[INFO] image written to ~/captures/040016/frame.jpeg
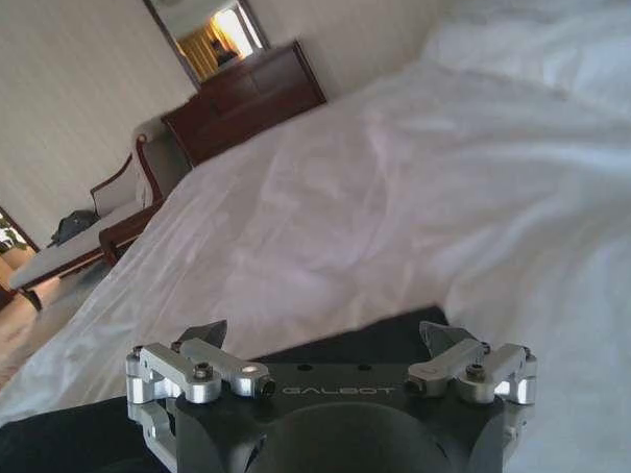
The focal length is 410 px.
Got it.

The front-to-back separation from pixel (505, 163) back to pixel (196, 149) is 2.62 meters.
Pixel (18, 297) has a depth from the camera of 4.34 meters.
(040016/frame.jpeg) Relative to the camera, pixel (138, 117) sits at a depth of 3.50 meters.
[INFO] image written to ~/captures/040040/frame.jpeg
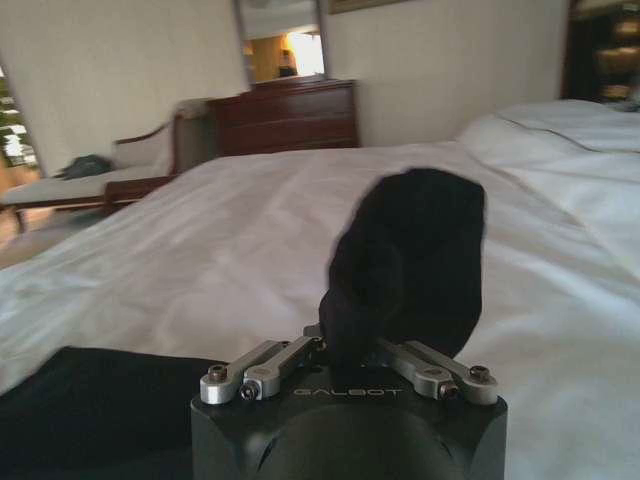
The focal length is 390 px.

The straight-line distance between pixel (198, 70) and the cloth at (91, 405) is 3.62 meters.
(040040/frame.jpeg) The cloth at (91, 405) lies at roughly 0.31 meters from the camera.
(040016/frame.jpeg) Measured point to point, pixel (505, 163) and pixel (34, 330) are 3.66 meters apart.
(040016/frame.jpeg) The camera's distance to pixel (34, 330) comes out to 3.12 meters.
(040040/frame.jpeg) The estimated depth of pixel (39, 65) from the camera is 3.60 meters.
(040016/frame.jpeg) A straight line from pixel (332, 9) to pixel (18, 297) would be 4.32 meters long.
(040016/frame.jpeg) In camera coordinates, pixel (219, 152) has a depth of 3.14 meters.
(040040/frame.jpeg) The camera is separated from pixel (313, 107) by 2.94 meters.
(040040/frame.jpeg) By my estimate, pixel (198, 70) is 3.41 meters from the camera.
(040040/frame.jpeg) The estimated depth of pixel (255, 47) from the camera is 3.24 meters.
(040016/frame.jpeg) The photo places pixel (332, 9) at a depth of 3.13 meters.
